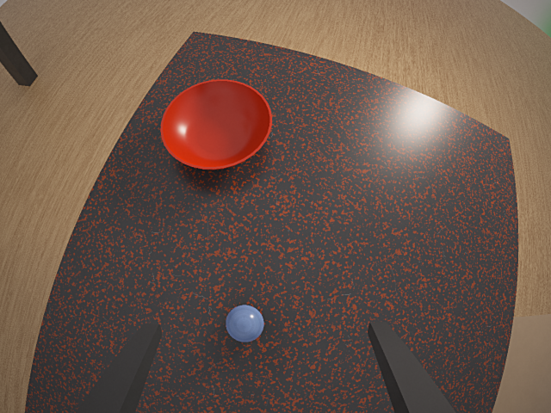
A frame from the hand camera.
### Does the bowl seen at (x=216, y=124) lie farther from the camera than the ball seen at (x=244, y=323)?
yes

### What is the Euclidean distance between the bowl seen at (x=216, y=124) and the ball seen at (x=244, y=323)? Use a full sentence.
The straight-line distance between the bowl seen at (x=216, y=124) and the ball seen at (x=244, y=323) is 28.1 cm.

### Report the point-to-point distance between the spot at (x=149, y=139) and the spot at (x=461, y=325). Use a full sentence.
The distance separating the spot at (x=149, y=139) and the spot at (x=461, y=325) is roughly 54.3 cm.

### How far does the camera sit from the spot at (x=331, y=127)? Use a full sentence.
The estimated depth of the spot at (x=331, y=127) from the camera is 42.3 cm.

### Between the spot at (x=150, y=275) and the spot at (x=15, y=176), what's closest to the camera? Use a full sentence.
Between the spot at (x=150, y=275) and the spot at (x=15, y=176), the one that comes first in depth is the spot at (x=150, y=275).

### quick check: the spot at (x=64, y=366) or the spot at (x=180, y=1) closer to cam? Use a full sentence.
Looking at the spot at (x=64, y=366) and the spot at (x=180, y=1), the camera sits closer to the spot at (x=64, y=366).

### Would the spot at (x=461, y=325) be more than 73 cm from the camera in this shot?
no

### depth from camera for the spot at (x=149, y=139)
Use a full sentence.
From the look of it, the spot at (x=149, y=139) is 39.5 cm from the camera.

